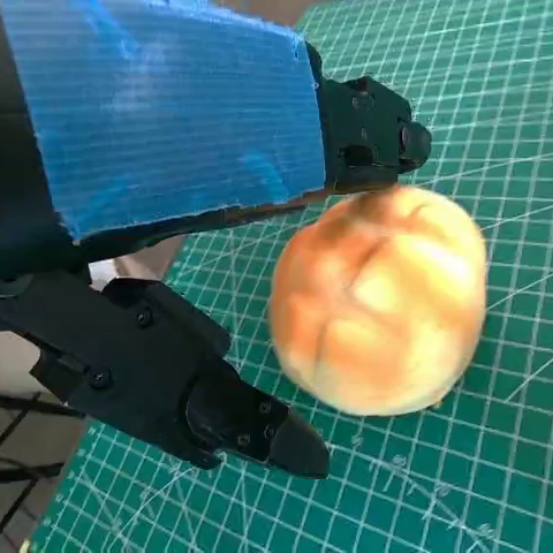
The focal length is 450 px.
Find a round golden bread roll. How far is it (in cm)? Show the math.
Pixel: (379, 302)
Edges: (377, 192), (377, 415)
Size in pixels = 415 - 192 = 223 px
Physical size ≈ 6.4 cm
Distance = focal length * physical size / size in pixels = 450 * 6.4 / 223 = 12.9 cm
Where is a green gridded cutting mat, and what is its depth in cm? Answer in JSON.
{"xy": [550, 173], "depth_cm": 17.7}
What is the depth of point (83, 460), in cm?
20.1
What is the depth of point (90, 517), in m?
0.18
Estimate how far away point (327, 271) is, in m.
0.12
